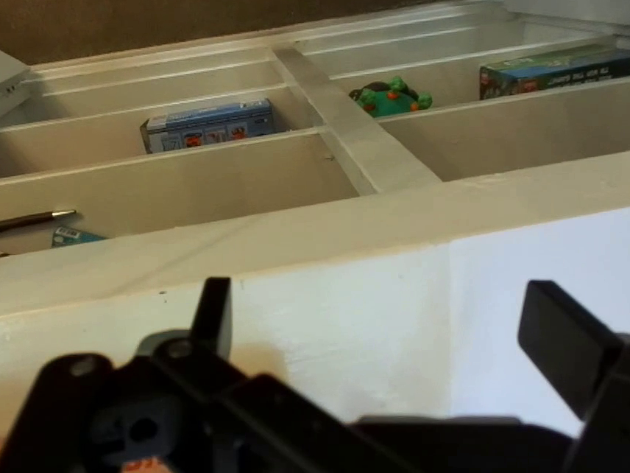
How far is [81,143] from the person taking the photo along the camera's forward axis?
0.834 metres

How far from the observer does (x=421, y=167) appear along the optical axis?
39.7 cm

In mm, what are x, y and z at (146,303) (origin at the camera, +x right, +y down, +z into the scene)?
(-73, 29, 229)

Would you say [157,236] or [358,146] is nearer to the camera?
[157,236]

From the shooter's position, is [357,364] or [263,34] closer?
[357,364]

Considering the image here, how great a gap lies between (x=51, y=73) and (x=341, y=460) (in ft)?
3.864

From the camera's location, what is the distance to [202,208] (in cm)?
62.7

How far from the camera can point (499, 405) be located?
0.292m

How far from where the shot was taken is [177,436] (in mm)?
115

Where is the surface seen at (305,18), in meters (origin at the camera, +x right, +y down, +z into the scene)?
(-0.021, -0.469, 1.170)

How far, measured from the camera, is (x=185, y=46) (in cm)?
112.6

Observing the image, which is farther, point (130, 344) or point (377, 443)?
point (130, 344)

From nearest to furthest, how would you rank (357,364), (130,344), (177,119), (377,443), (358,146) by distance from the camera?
(377,443)
(130,344)
(357,364)
(358,146)
(177,119)

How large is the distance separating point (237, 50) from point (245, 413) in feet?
3.654

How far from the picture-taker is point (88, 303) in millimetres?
225

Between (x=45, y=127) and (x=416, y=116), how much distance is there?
568 millimetres

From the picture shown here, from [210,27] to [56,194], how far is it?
68.5 centimetres

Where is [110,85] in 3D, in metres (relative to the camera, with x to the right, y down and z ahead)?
(-0.408, -0.303, 1.053)

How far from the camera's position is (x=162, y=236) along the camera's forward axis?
0.274 metres

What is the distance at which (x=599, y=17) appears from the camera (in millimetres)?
901

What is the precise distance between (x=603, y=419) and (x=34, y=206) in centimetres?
62.1

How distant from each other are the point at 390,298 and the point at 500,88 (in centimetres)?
67.9

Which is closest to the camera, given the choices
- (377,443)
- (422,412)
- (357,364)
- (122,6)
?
(377,443)
